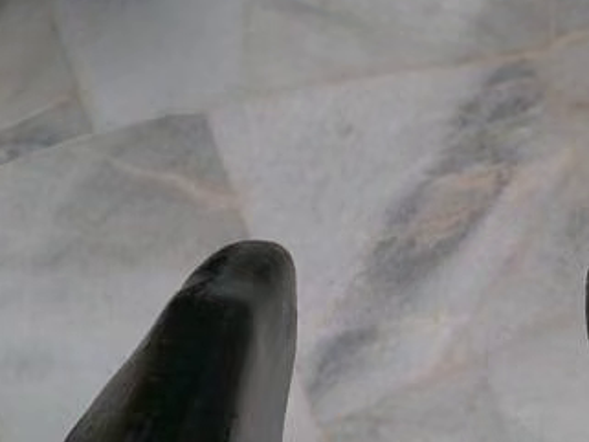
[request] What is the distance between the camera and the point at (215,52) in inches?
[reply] 35
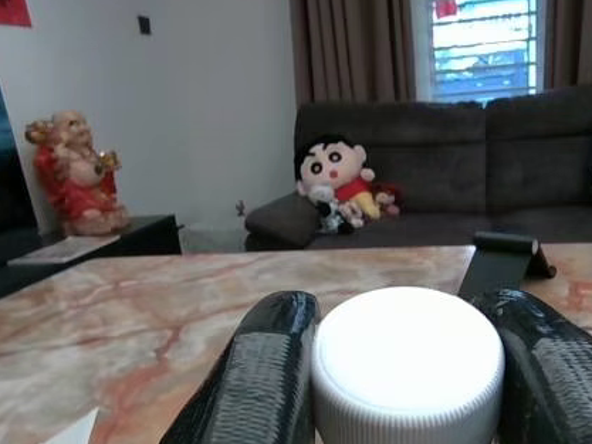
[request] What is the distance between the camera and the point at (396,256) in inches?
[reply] 31
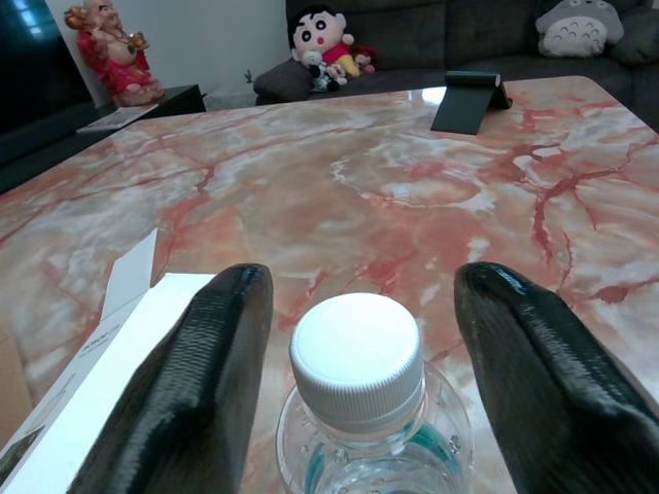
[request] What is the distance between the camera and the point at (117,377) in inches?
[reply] 9
